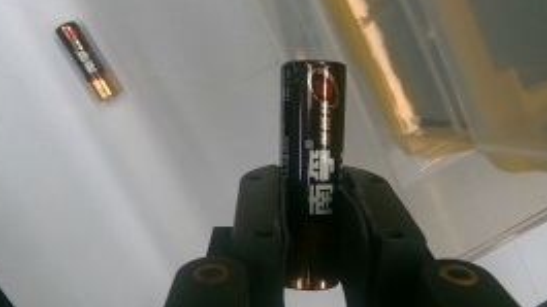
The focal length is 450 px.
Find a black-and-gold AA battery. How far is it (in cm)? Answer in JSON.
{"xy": [312, 79], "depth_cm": 9.9}
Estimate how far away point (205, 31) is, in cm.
29.5
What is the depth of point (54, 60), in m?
0.281
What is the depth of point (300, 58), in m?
0.310
